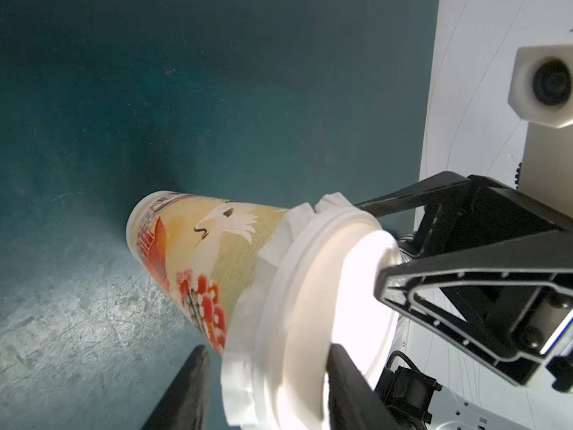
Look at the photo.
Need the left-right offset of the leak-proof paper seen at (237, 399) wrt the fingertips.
Left 1.0 centimeters
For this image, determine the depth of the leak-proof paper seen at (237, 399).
9.8 centimeters
